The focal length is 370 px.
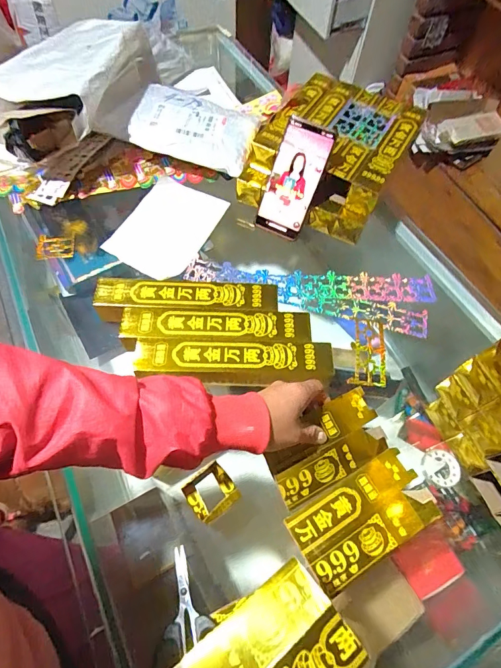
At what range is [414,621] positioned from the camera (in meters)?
0.437

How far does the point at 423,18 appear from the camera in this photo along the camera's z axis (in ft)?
3.587

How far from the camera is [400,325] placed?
50.8cm

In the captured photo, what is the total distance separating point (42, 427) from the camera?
270 mm

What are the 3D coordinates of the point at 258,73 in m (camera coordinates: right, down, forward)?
(0.015, -0.518, 0.738)

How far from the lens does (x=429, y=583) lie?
1.665 feet

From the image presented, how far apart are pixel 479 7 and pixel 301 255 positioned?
968 mm

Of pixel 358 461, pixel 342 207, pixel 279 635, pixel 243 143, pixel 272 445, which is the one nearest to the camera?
pixel 279 635

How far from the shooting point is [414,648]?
428 millimetres

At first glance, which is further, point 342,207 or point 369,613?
point 342,207

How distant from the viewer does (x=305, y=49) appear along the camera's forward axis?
134.6 cm

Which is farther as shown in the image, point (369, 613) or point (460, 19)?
point (460, 19)

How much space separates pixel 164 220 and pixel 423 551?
63.3 centimetres

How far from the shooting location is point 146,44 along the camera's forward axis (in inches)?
25.40

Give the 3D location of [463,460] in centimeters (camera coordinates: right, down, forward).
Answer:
(24.2, 14.4, 42.2)

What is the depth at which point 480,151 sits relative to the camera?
118.5 centimetres

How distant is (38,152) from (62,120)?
0.064m

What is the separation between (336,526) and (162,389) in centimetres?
23.6

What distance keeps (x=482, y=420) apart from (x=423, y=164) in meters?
1.143

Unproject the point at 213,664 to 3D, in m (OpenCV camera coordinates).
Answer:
(-0.026, 0.235, 0.264)

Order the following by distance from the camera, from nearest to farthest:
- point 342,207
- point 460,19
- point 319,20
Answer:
point 342,207 < point 460,19 < point 319,20

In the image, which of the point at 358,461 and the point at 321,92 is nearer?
the point at 358,461

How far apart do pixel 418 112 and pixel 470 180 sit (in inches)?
31.13
